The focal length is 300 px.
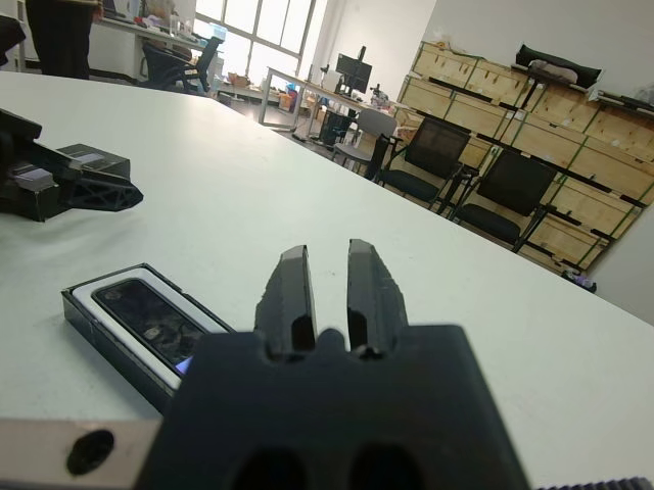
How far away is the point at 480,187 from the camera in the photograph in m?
2.334

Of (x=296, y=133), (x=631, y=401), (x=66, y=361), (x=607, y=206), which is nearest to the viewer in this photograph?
(x=66, y=361)

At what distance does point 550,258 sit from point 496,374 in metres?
2.522

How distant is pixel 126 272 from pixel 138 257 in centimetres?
5.4

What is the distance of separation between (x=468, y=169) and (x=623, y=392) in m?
2.139

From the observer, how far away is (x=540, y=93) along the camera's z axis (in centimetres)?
225.8

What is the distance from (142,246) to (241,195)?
6.59 inches

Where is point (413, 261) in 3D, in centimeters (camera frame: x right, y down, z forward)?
(9.9, 0.0, 39.6)

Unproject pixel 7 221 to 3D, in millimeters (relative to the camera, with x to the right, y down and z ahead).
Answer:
(-253, -31, 224)

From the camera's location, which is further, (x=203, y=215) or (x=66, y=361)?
(x=203, y=215)

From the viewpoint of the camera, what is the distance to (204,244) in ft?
0.921

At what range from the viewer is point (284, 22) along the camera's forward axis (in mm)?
3981

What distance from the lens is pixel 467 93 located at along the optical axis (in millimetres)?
2488

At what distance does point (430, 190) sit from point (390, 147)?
481 mm

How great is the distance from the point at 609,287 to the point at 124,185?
2727 millimetres

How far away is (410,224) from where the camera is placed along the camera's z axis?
0.514 meters

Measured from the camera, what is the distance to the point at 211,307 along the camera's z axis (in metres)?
0.220

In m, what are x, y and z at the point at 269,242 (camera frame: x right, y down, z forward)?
(-0.073, -0.021, 0.321)

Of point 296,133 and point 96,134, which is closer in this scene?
point 96,134

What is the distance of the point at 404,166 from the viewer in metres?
2.527

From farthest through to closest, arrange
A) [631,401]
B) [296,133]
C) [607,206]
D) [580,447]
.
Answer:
[296,133] > [607,206] > [631,401] > [580,447]

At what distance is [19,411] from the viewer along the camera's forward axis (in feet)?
0.429

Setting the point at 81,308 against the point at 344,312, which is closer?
the point at 81,308
